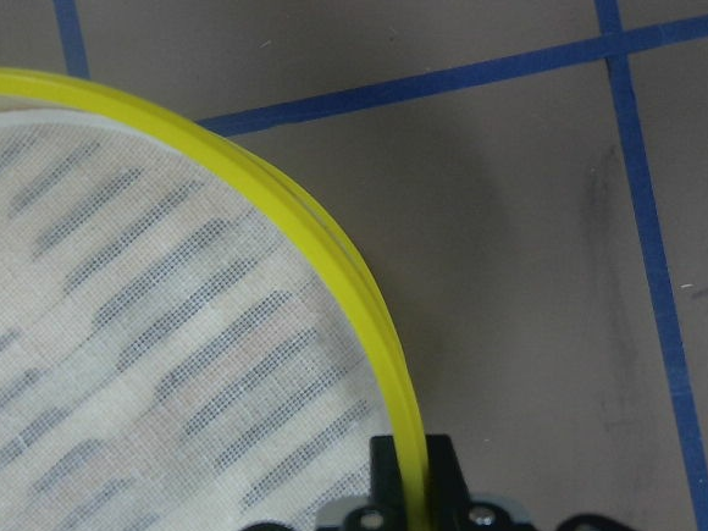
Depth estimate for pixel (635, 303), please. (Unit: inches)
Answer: Approx. 9.9 inches.
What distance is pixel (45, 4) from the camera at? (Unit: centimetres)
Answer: Approx. 25.8 centimetres.
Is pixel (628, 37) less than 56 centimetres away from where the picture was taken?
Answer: Yep.
